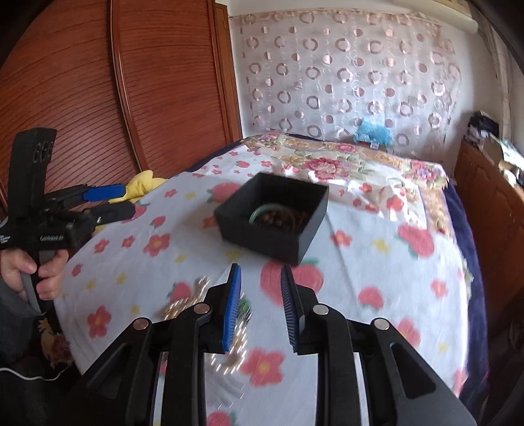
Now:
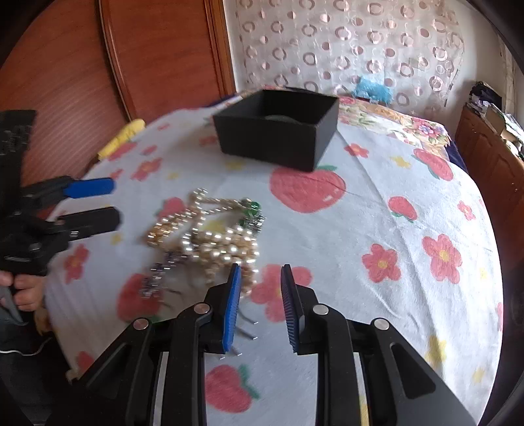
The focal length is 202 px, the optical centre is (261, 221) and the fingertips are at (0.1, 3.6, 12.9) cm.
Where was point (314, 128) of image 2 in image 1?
[297, 239]
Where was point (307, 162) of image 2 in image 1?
[292, 260]
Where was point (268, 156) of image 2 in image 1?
[261, 251]
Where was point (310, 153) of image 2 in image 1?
[295, 254]
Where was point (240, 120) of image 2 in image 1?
[236, 222]
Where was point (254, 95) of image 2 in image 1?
[251, 181]
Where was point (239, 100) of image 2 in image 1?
[237, 189]
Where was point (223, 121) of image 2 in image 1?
[222, 219]
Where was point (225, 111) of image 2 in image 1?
[224, 208]
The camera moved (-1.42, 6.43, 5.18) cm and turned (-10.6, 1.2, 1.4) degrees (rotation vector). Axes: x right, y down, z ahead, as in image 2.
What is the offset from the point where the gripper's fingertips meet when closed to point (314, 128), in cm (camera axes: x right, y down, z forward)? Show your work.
Match in image 1: (297, 239)
Lens distortion: too large to triangulate
Estimated depth ≈ 16.9 cm
Right of the camera ≈ 4.9 cm
Down from the camera ≈ -8.6 cm
From the fingertips = (right, down, depth) − fingertips = (4.9, -8.6, 16.9) − (0.1, 3.6, 12.9) = (4.8, -12.2, 4.0) cm
Between the fingers? no
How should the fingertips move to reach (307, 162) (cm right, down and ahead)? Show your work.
Match in image 1: (292, 260)
Lens distortion: too large to triangulate
Estimated depth ≈ 20.2 cm
Right of the camera ≈ 4.9 cm
Down from the camera ≈ -6.2 cm
From the fingertips = (right, down, depth) − fingertips = (4.9, -6.2, 20.2) − (0.1, 3.6, 12.9) = (4.8, -9.8, 7.3) cm
Between the fingers? no
